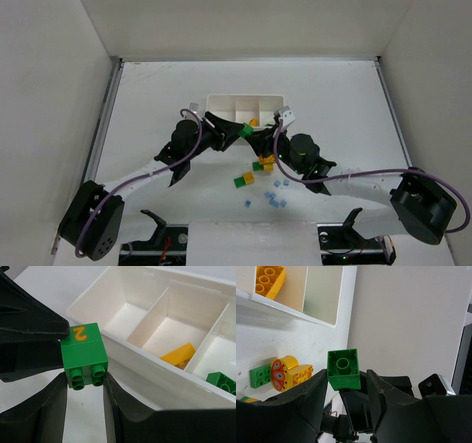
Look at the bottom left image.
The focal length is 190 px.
The real-world length of the green brick at (84, 353) comes to approximately 5 cm.
The span of the green brick at (84, 353) from edge to edge is 3 cm.
